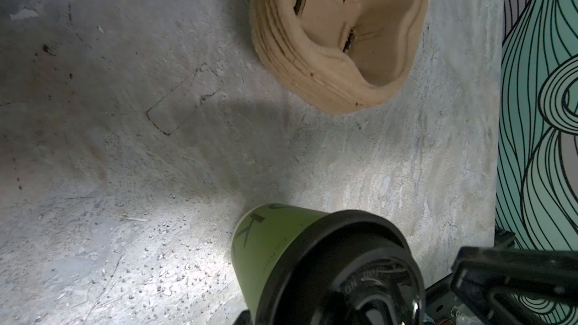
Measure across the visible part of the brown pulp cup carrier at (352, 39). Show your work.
Physical size ≈ 11.2 cm
Opposite edges: (252, 39), (418, 39)
Size in pixels = 418 - 252 = 166 px
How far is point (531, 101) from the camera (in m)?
0.399
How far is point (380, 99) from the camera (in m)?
0.156
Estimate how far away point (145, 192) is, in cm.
16.3
